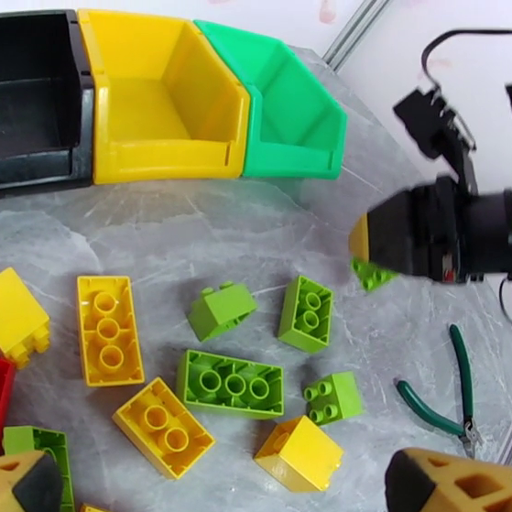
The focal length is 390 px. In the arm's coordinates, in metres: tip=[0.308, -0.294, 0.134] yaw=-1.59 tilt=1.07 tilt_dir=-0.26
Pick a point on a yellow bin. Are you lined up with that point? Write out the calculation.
Yellow bin: pixel (163, 165)
Spot straight below the gripper: (136, 482)
Gap right in the image ~ -0.012 m, after correcting for the viewing angle (in raw pixels, the point is right of the landing spot)
Gap up in the image ~ 0.202 m
Image right, in the arm's axes = (cos(yaw), sin(yaw)) = (cos(-1.59), sin(-1.59)) = (-0.019, -1.000)
Image up, in the arm's axes = (-sin(yaw), cos(yaw)) = (1.000, -0.019)
Move = gap right * image right + gap up * image up = -0.012 * (-0.019, -1.000) + 0.202 * (1.000, -0.019) = (0.202, 0.008) m
Target = tip + move = (0.308, -0.294) + (0.202, 0.008) = (0.510, -0.286) m
Length of the move = sqrt(0.202**2 + 0.008**2) = 0.202 m
Lined up (within 0.02 m)? 0.202 >= 0.02, so no
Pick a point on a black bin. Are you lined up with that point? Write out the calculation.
Black bin: pixel (7, 179)
Spot straight below the gripper: (136, 482)
Gap right in the image ~ -0.112 m
Gap up in the image ~ 0.158 m
Image right, in the arm's axes = (cos(yaw), sin(yaw)) = (cos(-1.59), sin(-1.59)) = (-0.019, -1.000)
Image up, in the arm's axes = (-sin(yaw), cos(yaw)) = (1.000, -0.019)
Move = gap right * image right + gap up * image up = -0.112 * (-0.019, -1.000) + 0.158 * (1.000, -0.019) = (0.160, 0.109) m
Target = tip + move = (0.308, -0.294) + (0.160, 0.109) = (0.468, -0.185) m
Length of the move = sqrt(0.160**2 + 0.109**2) = 0.194 m
Lined up (within 0.02 m)? 0.194 >= 0.02, so no
